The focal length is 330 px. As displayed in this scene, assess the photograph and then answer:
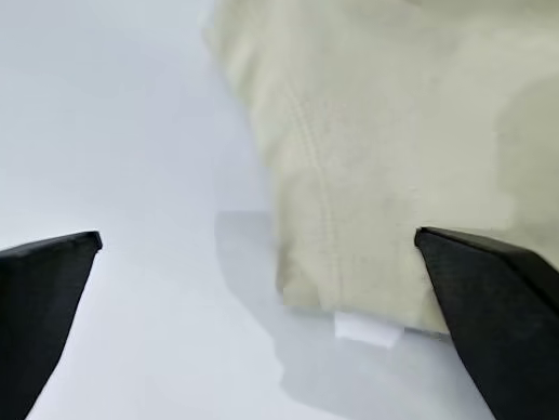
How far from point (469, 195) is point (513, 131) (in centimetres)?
2.3

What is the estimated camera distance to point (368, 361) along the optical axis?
11.2 cm

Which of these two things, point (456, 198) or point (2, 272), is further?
point (456, 198)

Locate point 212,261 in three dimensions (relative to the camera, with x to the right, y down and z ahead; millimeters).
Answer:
(-30, 23, 147)

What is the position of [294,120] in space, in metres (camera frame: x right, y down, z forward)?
(0.005, -0.032, 0.120)

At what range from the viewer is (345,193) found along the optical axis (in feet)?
0.352

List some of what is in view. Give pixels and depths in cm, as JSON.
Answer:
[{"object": "small white label", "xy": [367, 331], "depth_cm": 11.3}]

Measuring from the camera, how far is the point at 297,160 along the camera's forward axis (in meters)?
0.115

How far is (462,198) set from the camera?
0.099 m

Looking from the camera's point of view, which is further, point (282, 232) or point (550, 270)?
point (282, 232)

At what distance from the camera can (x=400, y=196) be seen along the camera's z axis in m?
0.104

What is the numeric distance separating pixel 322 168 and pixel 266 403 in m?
0.090

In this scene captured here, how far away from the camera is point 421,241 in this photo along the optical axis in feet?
0.301

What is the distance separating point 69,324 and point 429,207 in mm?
108

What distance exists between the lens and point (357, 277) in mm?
100

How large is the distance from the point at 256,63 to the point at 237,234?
7.1 centimetres

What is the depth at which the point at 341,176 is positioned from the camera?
4.30 inches
